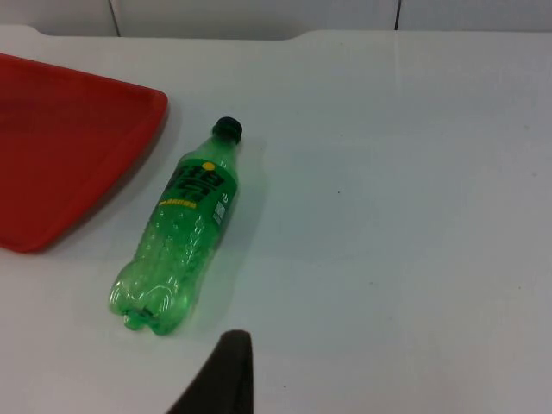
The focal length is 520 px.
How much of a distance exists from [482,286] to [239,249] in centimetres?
21.5

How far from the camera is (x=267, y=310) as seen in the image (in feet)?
1.46

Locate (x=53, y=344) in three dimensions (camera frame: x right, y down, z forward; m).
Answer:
(-0.180, 0.100, 0.432)

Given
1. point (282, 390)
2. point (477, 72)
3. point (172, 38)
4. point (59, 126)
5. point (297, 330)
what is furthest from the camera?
point (172, 38)

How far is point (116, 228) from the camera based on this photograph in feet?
1.68

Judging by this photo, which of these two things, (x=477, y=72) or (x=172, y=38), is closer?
(x=477, y=72)

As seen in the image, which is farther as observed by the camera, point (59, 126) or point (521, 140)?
point (59, 126)

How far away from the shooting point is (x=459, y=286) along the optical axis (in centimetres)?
45.1

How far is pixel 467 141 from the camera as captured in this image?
572 millimetres

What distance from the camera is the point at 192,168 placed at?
47.4 cm

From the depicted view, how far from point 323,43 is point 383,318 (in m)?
0.42

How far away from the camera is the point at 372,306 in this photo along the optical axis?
0.44 m

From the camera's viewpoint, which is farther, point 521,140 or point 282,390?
point 521,140

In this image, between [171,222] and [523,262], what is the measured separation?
0.31 metres

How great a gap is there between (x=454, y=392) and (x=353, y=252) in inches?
5.73

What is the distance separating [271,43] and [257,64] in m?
0.05

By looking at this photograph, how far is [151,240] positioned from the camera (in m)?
0.43

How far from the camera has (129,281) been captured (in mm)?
410

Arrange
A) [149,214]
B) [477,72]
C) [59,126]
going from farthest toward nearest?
[477,72] > [59,126] > [149,214]

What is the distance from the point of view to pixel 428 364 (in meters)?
0.41

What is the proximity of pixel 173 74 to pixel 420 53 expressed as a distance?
12.58 inches

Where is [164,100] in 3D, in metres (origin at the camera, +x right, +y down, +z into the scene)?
(-0.129, -0.142, 0.617)

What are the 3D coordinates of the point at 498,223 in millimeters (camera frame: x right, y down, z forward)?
(209, 2, 495)
